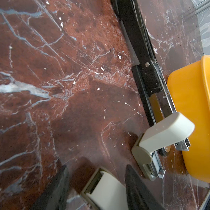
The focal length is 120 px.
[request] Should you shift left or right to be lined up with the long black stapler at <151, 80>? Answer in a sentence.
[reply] With respect to the fingers, the long black stapler at <151, 80> is located on the right.
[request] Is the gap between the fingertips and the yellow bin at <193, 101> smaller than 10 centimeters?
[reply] no
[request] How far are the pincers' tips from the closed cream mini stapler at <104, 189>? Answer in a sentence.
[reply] The gap from the gripper tips to the closed cream mini stapler at <104, 189> is around 1.3 centimeters.
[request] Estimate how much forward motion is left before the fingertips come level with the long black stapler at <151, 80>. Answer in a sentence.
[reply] The forward distance from the fingertips along the gripper's axis to the long black stapler at <151, 80> is 10.7 centimeters.
